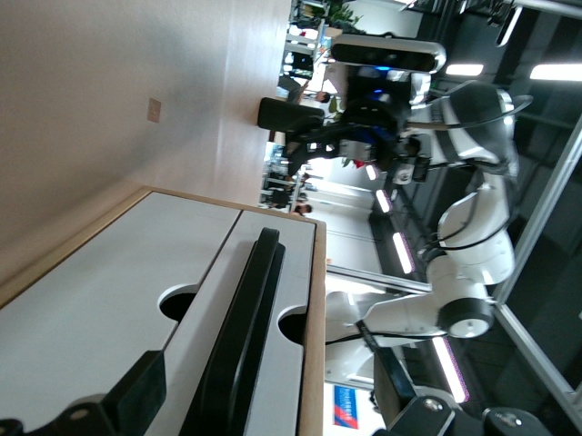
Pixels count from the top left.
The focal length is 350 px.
far object pixel (22, 151) vs pixel (526, 239) ... pixel (526, 239)
estimated depth of pixel (29, 244) (centimetres) ... 23.6
pixel (257, 346) depth (from camera) (centimetres) ... 20.9
the handle near (246, 336) depth (centimetres) ... 18.5
pixel (179, 64) z-depth (centimetres) ... 42.1
pixel (76, 208) depth from viewpoint (centimetres) ... 27.9
3D distance between pixel (22, 151) and the handle near (246, 336) (centimetres) ... 17.8
dist pixel (29, 244) to pixel (394, 90) (centimetres) ... 38.3
